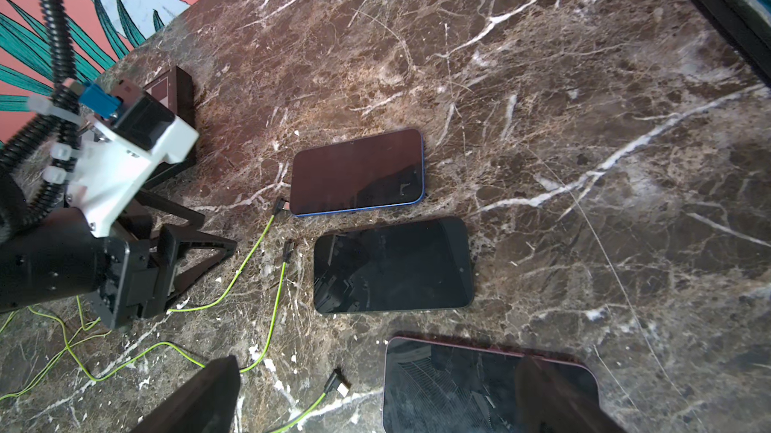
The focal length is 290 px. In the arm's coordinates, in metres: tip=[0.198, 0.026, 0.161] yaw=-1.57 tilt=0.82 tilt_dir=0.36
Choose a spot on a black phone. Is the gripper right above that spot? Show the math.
Black phone: at (450, 400)
Where the gripper would land: (444, 330)
Offset right in the image ≈ 0.003 m
Offset up in the image ≈ -0.046 m
Image right, in the arm's axes = (cos(yaw), sin(yaw)) = (cos(-1.57), sin(-1.57)) = (0.001, -1.000)
Image up, in the arm's axes = (-sin(yaw), cos(yaw)) = (1.000, 0.001)
Move = offset right × image right + offset up × image up = 0.003 × (0.001, -1.000) + (-0.046) × (1.000, 0.001) = (-0.046, -0.003) m
New position = tip + move = (0.198, 0.026) + (-0.046, -0.003) = (0.152, 0.023) m
Distance to move = √((-0.046)² + (-0.003)²) = 0.046 m
Lined up (within 0.02 m)? 0.046 ≥ 0.02, so no
